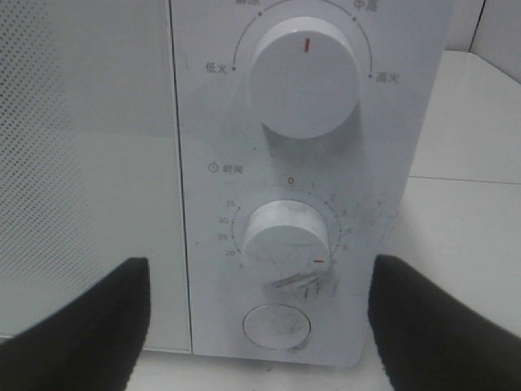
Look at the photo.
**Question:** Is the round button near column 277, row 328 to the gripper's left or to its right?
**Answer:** right

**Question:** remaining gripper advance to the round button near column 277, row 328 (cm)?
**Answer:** 7.4cm

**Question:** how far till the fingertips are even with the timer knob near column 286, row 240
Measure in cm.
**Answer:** 4.5cm

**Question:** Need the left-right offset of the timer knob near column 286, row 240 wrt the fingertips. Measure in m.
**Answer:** right by 0.012m

